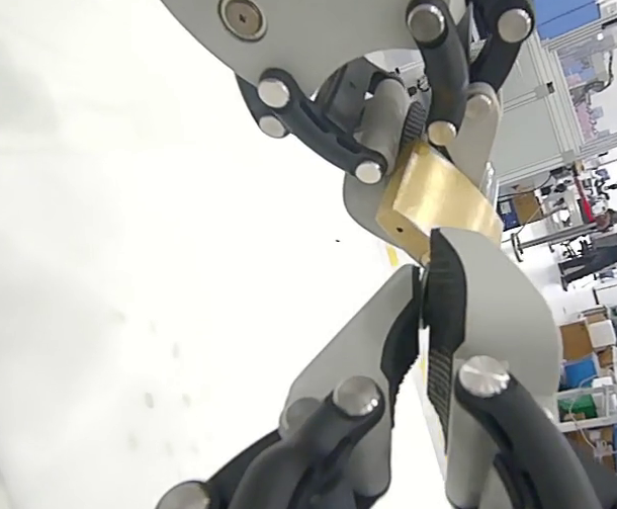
Question: Distance of point 233,397 from the lens? No need to be exact.
Answer: 13 inches.

Question: Tell me if point 70,87 is beyond 20 inches from the camera. Return a boolean.
Answer: False

Question: Can you tell me which is farther away, point 52,72 or point 191,43?
Answer: Point 191,43.

Question: Give me the depth of point 161,239. No need to be exact.
Answer: 13 inches.

Question: At what distance from the camera does point 258,412 appear? No need to be exact.
Answer: 13 inches.

Question: Give me the direct distance from point 160,237 to point 233,397. No need to be exact.
Answer: 4 inches.

Question: depth of point 160,237
No need to be exact.
Answer: 13 inches.

